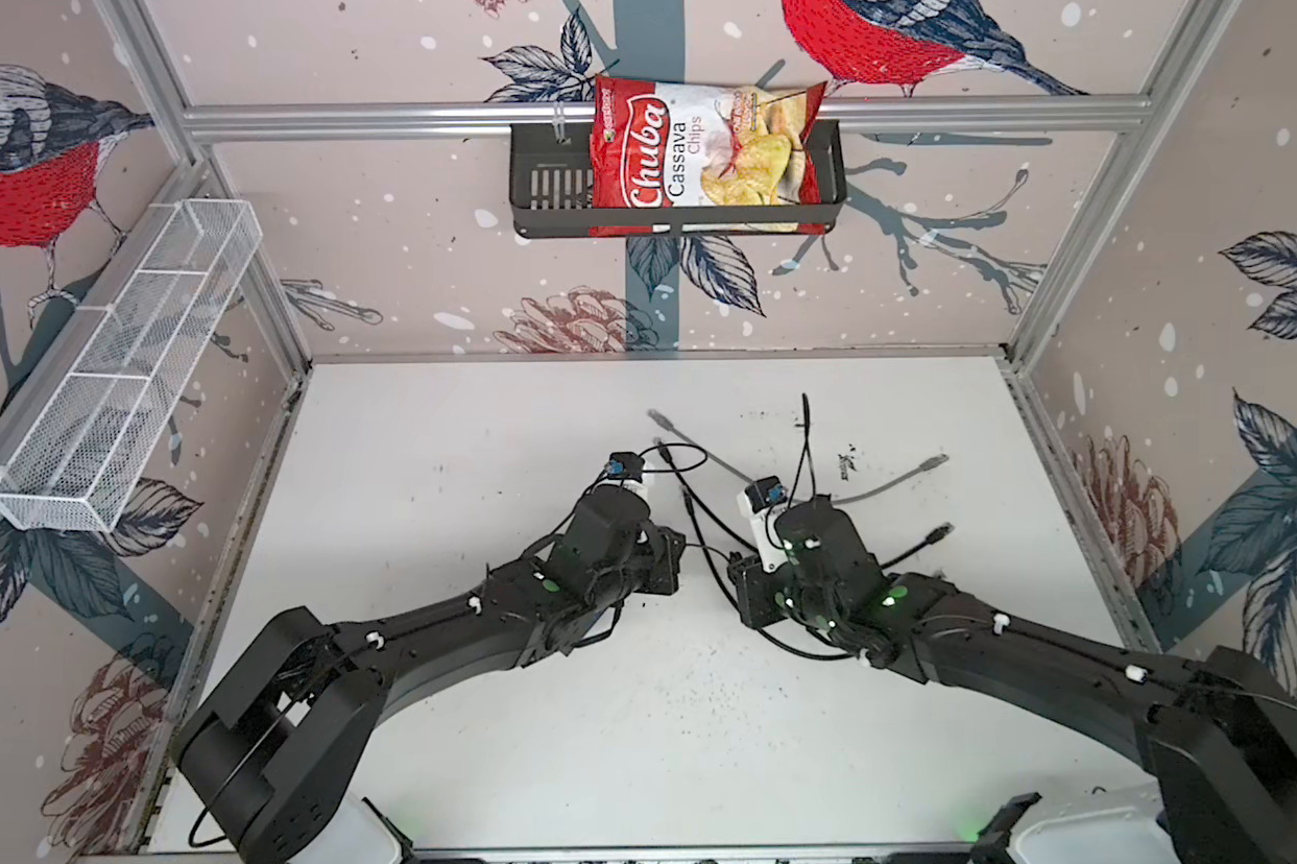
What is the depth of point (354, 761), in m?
0.466
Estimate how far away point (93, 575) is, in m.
0.814
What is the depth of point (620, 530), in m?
0.678
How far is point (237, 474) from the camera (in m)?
1.163
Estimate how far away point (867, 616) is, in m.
0.635
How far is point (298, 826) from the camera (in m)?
0.454
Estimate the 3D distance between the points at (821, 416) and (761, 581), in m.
0.458
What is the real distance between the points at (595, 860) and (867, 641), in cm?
38.5
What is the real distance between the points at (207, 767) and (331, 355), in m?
0.933
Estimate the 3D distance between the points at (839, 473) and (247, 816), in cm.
86.5
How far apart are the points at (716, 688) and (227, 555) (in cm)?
69.9
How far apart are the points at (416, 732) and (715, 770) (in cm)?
33.8
